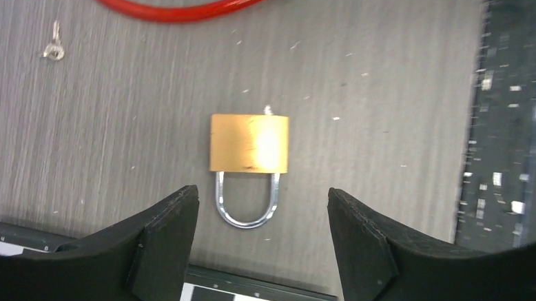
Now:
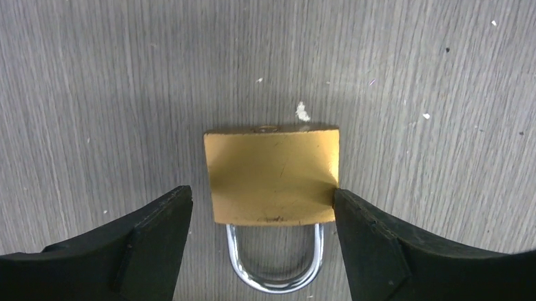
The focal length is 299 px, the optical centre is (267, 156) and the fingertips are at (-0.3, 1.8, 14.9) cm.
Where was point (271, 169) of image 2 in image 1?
[249, 136]
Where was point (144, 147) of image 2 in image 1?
[170, 124]
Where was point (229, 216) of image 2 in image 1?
[219, 166]
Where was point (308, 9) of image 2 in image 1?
[274, 58]
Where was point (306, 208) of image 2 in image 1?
[268, 162]
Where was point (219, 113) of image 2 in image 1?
[220, 107]
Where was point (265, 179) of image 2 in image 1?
[245, 141]
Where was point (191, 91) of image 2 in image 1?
[206, 93]
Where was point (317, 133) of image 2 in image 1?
[276, 117]
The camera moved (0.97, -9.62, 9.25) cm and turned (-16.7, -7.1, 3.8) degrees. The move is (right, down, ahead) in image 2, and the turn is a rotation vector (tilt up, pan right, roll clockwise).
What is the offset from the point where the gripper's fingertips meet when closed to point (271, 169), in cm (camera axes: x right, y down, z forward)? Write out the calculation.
In image 1: (249, 136)
Lens distortion: small
With the camera's turn undone = (249, 136) rotated by (16.7, 7.1, -3.8) degrees = (282, 44)
Disparity in y = 44 - 169 = -125 px
Pixels from centre = 44 - 156 = -112 px
Depth = (focal length * move down - pixels from centre * move ahead) / disparity = (299 * (-9.62) - (-112) * 9.25) / (-125) = (-2876.38 - (-1036)) / (-125) = -1840.38 / (-125) = 14.7 cm
Right of the camera = (x - centre x) * depth / focal length = (271 - 267) * 14.7 / 299 = 0.2 cm
Down from the camera = (y - centre y) * depth / focal length = (169 - 156) * 14.7 / 299 = 0.6 cm
Offset = (right, down, depth) - fingertips = (0.2, 0.6, 14.7) - (-0.3, 1.8, 14.9) = (0.5, -1.2, -0.2) cm
If I closed now, would that point be between the fingertips? maybe
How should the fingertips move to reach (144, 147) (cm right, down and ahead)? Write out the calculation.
In image 1: (170, 124)
Lens distortion: small
With the camera's turn undone = (170, 124) rotated by (16.7, 7.1, -3.8) degrees = (199, 39)
Disparity in y = 39 - 147 = -108 px
Pixels from centre = 39 - 156 = -117 px
Depth = (focal length * move down - pixels from centre * move ahead) / disparity = (299 * (-9.62) - (-117) * 9.25) / (-108) = (-2876.38 - (-1082.25)) / (-108) = -1794.13 / (-108) = 16.6 cm
Right of the camera = (x - centre x) * depth / focal length = (144 - 267) * 16.6 / 299 = -6.8 cm
Down from the camera = (y - centre y) * depth / focal length = (147 - 156) * 16.6 / 299 = -0.5 cm
Offset = (right, down, depth) - fingertips = (-6.8, -0.5, 16.6) - (-0.3, 1.8, 14.9) = (-6.5, -2.3, 1.7) cm
If I closed now, would that point be between the fingertips? no
